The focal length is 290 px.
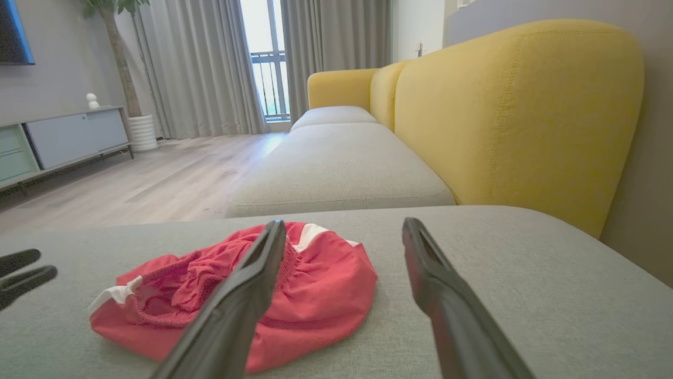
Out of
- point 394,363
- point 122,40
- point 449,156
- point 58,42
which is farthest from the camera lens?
point 122,40

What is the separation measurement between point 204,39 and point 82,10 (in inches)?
45.21

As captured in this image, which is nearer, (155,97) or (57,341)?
(57,341)

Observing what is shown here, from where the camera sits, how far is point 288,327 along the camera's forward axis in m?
0.223

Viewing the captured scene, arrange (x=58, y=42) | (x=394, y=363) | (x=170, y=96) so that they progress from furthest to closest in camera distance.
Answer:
1. (x=170, y=96)
2. (x=58, y=42)
3. (x=394, y=363)

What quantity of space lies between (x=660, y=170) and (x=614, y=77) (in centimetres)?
20.4

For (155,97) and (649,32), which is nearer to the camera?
(649,32)

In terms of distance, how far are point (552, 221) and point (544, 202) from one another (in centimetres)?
16.9

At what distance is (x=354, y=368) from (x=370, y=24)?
3.811 meters

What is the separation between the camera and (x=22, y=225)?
1.459 m

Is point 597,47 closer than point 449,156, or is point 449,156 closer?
point 597,47

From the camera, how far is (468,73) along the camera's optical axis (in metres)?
0.668

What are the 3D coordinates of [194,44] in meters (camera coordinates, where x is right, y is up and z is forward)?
(-1.690, 1.725, 3.495)

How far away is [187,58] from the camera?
3.547m

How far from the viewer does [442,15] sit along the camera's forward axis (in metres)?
1.658

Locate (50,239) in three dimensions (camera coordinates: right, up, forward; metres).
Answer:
(-0.472, -0.081, 0.459)

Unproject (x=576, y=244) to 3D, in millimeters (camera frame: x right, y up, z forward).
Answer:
(319, -73, 368)

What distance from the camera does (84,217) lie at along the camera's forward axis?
1.511 m

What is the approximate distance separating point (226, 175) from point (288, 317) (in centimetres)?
202.9

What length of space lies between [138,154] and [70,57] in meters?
0.991

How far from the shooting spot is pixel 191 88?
3.644m

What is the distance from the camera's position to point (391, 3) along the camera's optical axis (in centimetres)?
320.1

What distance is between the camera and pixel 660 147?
0.521 metres
